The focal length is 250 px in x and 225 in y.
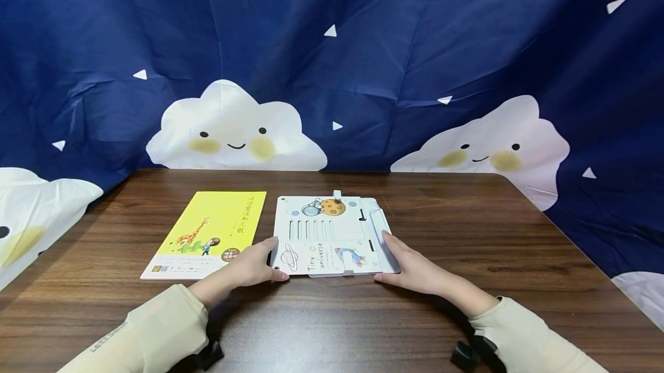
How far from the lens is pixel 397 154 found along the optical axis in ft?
1.985

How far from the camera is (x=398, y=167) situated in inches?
26.87

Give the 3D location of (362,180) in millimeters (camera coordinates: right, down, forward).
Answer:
(97, -18, 664)

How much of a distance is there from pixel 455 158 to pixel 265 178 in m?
0.504

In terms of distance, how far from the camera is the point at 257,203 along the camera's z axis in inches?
22.43

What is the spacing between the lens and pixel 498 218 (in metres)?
0.548

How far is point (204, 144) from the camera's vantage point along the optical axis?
636mm

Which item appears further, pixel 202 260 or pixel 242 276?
pixel 202 260

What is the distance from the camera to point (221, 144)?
25.49 inches

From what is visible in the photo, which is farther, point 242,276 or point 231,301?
point 231,301

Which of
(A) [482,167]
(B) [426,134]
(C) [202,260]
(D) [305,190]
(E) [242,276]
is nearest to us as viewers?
(E) [242,276]

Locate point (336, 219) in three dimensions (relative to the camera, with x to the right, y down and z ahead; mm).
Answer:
(23, 78, 525)

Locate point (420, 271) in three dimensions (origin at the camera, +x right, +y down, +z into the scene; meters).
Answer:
(0.138, 0.140, 0.363)

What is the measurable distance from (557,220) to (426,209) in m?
0.266

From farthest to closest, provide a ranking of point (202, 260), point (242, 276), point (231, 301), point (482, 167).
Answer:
point (482, 167) → point (202, 260) → point (231, 301) → point (242, 276)

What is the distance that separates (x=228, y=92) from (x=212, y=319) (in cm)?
47.4

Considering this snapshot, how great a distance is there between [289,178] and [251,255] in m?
0.322

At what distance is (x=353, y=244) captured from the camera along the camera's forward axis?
471 millimetres

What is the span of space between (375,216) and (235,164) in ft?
1.334

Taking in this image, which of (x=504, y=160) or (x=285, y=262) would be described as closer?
(x=285, y=262)

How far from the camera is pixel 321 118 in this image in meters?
0.572

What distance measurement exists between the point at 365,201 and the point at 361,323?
0.927 ft

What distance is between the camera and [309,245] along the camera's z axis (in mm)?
465
